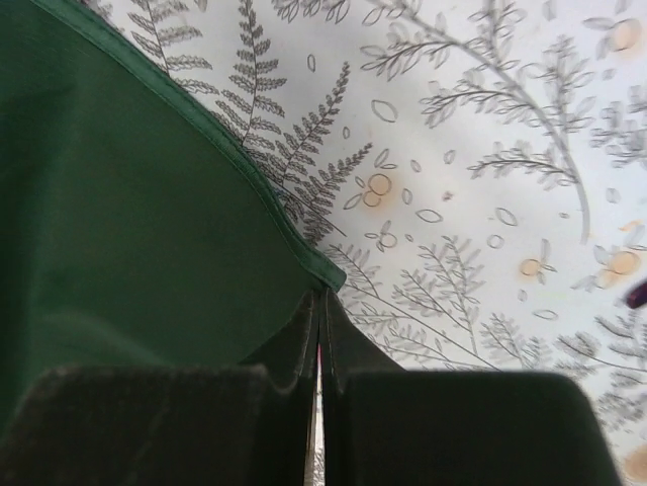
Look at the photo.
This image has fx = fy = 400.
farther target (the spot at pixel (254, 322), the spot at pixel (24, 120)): the spot at pixel (254, 322)
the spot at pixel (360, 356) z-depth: 8.4 cm
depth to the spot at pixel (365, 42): 12.9 cm
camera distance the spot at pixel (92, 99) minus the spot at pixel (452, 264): -3.5 cm
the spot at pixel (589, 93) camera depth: 13.9 cm
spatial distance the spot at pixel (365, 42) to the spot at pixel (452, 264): 9.4 cm
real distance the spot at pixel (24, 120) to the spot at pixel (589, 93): 19.8 cm
